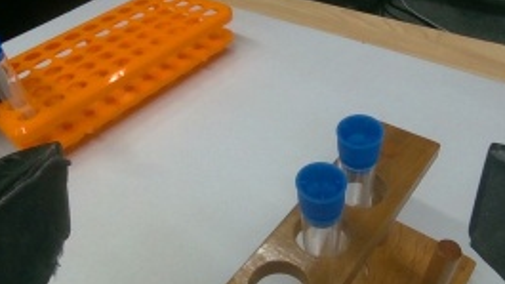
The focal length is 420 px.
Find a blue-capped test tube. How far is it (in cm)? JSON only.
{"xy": [321, 180], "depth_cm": 13.8}
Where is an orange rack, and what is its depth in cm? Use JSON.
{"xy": [103, 65], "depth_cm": 37.1}
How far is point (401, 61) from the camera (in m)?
0.39
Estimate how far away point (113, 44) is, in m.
0.40
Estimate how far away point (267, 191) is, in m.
0.30
